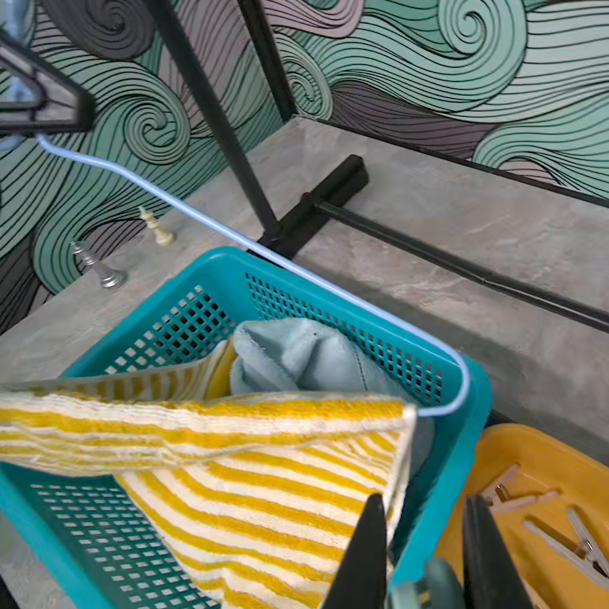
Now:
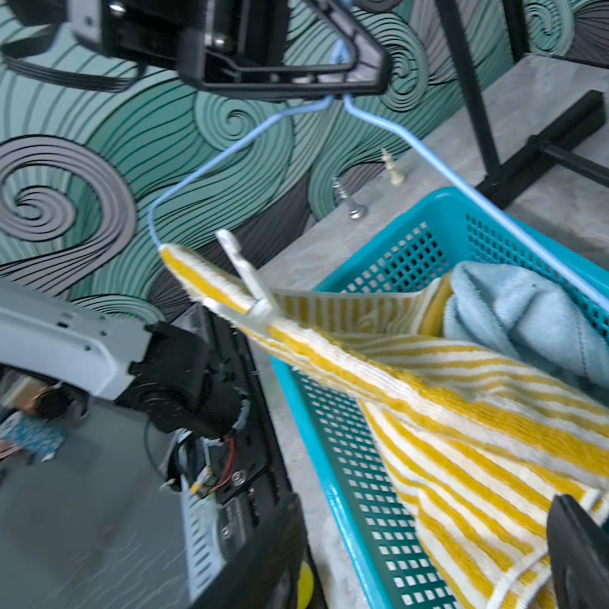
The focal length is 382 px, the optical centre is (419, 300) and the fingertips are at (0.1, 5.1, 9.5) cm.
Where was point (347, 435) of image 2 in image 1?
[124, 546]
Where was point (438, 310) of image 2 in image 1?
[223, 375]
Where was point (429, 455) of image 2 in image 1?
[229, 528]
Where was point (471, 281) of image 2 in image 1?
[254, 340]
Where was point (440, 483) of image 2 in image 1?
[244, 552]
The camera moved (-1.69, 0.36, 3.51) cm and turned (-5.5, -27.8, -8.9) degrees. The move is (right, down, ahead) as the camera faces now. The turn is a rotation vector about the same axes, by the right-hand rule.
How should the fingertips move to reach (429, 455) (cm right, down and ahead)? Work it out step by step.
Same point in image 1: (229, 528)
Lens distortion: small
Corrected for the turn = (229, 528) rotated by (5.5, 27.8, 8.9) degrees = (407, 444)
Disparity in x = 407 - 429 = -22 px
Pixels from centre = 407 - 419 = -12 px
Depth = (focal length * move right - pixels from centre * move ahead) / disparity = (382 * (-1.69) - (-12) * 3.51) / (-22) = (-645.58 - (-42.12)) / (-22) = -603.46 / (-22) = 27.4 cm
Right of the camera ≈ 0.7 cm
Down from the camera ≈ 10.5 cm
Offset = (right, down, depth) - fingertips = (0.7, 10.5, 27.4) - (0.1, 5.1, 9.5) = (0.6, 5.4, 17.9) cm
Between the fingers? no
